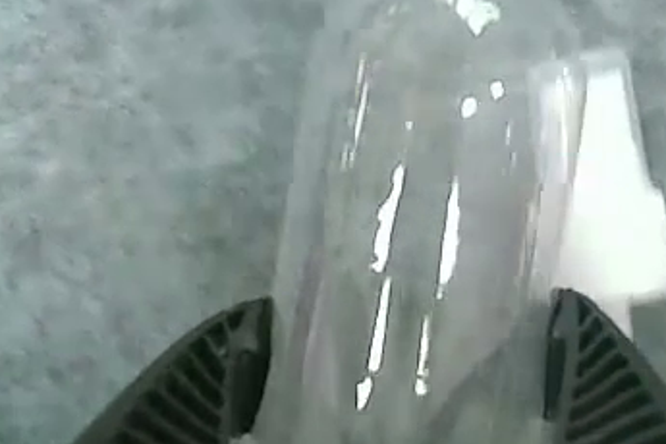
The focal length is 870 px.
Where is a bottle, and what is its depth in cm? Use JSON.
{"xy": [392, 406], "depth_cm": 14.1}
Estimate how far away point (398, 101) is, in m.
0.15
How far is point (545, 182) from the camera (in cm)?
15.0
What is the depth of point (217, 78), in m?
0.17
